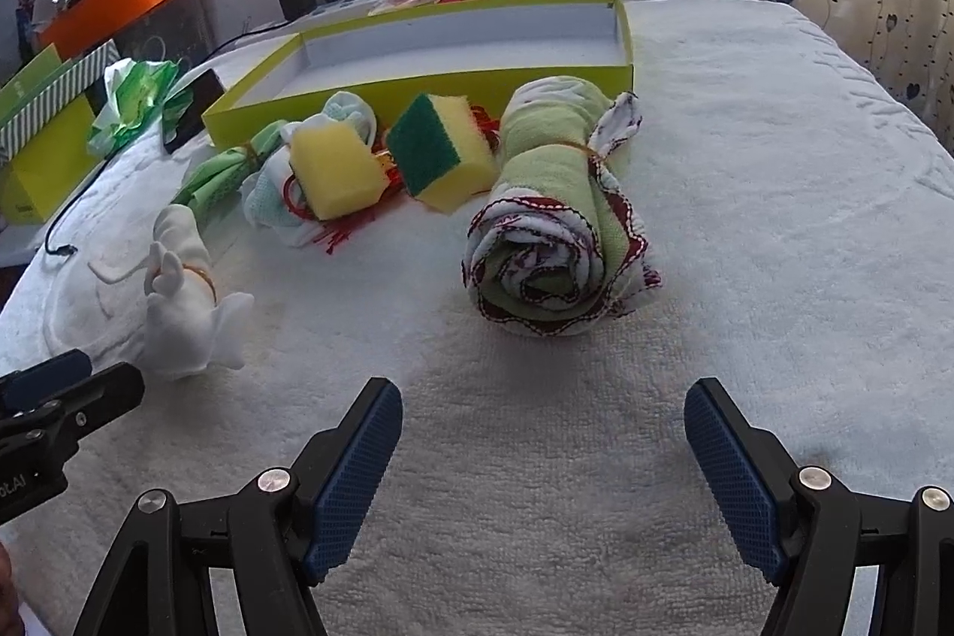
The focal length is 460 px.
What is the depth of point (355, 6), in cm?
48.1
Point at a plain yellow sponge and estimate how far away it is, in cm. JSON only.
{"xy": [336, 171], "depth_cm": 17.1}
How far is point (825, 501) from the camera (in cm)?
6.2
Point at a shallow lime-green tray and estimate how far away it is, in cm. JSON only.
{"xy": [423, 81], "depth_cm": 21.8}
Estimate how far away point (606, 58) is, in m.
0.288
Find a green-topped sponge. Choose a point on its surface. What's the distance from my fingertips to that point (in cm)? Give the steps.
Where the fingertips would meet: at (542, 393), depth ≈ 12.9 cm
Green-topped sponge: at (442, 149), depth ≈ 16.8 cm
Ahead = object depth - fingertip depth = 16.8 - 12.9 = 3.9 cm
Right of the fingertips ≈ -3.8 cm
Down from the fingertips ≈ -8.0 cm
Straight-line distance = sqrt(ahead^2 + right^2 + down^2) = sqrt(3.9^2 + (-3.8)^2 + (-8.0)^2) = 9.7 cm
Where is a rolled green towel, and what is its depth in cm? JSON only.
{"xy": [558, 220], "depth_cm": 12.3}
